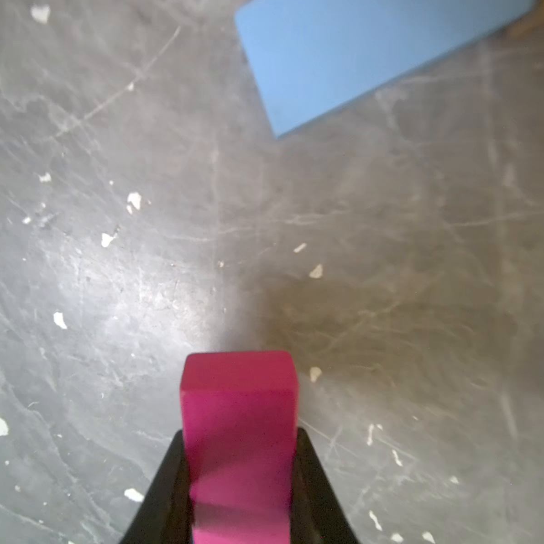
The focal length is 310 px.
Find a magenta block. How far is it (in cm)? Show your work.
Pixel: (238, 389)
Endpoints: (185, 447), (295, 447)
Size in pixels = 295 - 185 = 110 px
True size ≈ 2.8 cm
Depth = focal length · true size / size in pixels = 310 · 2.8 / 110 = 7.9 cm
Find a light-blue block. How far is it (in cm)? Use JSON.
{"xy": [326, 48], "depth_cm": 7.5}
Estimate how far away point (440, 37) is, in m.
0.07
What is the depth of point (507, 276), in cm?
9.7
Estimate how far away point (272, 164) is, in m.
0.10
